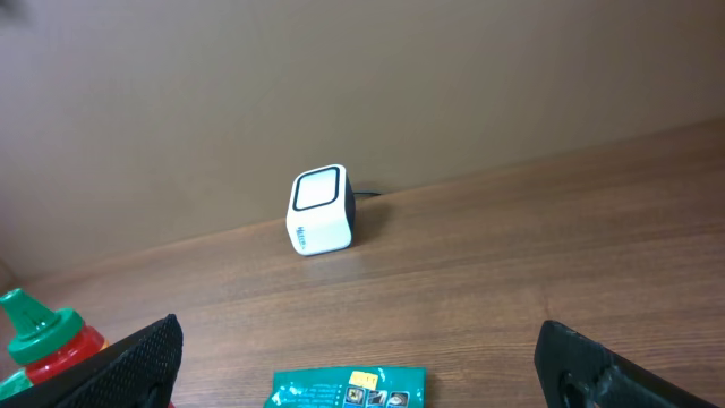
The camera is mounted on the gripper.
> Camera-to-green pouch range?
about 28.4cm
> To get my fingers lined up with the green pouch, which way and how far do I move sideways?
left 1.4cm
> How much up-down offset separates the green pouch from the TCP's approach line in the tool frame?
down 17.7cm
